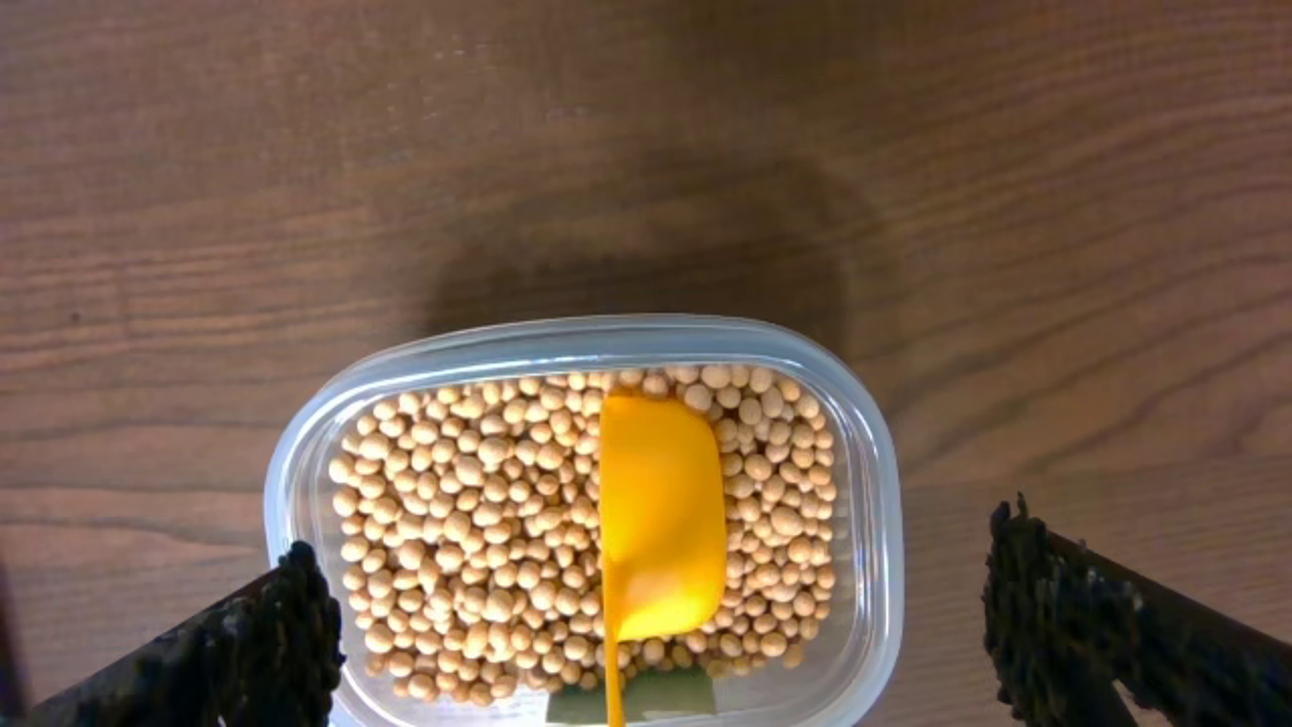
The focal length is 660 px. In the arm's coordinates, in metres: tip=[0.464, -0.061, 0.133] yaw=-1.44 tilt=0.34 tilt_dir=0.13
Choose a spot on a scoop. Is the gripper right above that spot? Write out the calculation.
Scoop: at (661, 471)
Spot straight below the gripper: (640, 475)
Gap right in the image ≈ 0.005 m
Gap up in the image ≈ 0.000 m
Image right, in the arm's axes = (cos(yaw), sin(yaw)) = (cos(-1.44), sin(-1.44)) = (0.130, -0.991)
Image up, in the arm's axes = (-sin(yaw), cos(yaw)) = (0.991, 0.130)
Move = gap right * image right + gap up * image up = 0.005 * (0.130, -0.991) + 0.000 * (0.991, 0.130) = (0.001, -0.005) m
New position = tip + move = (0.464, -0.061) + (0.001, -0.005) = (0.465, -0.066) m
Distance to move = sqrt(0.001^2 + (-0.005)^2) = 0.005 m
Lined up (within 0.02 m)? 0.005 < 0.02, so yes
